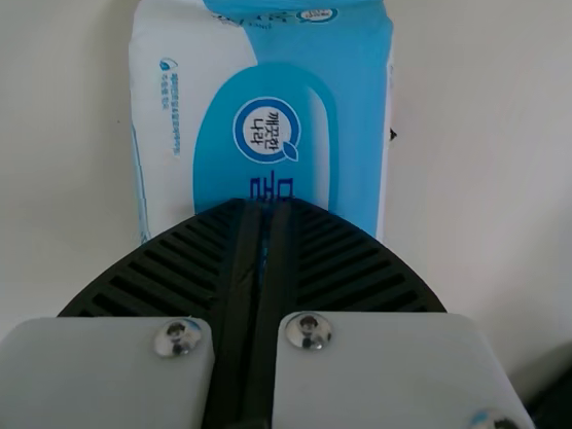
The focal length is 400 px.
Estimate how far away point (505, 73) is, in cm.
16.5
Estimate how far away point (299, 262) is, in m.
0.092
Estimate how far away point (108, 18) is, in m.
0.155
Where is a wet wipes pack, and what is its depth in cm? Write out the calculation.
Location: (259, 76)
Edges: (132, 103), (389, 103)
Apparent size = 389 - 132 = 257 px
Physical size: about 7.6 cm
Distance from the camera = focal length * physical size / apparent size = 400 * 7.6 / 257 = 11.8 cm
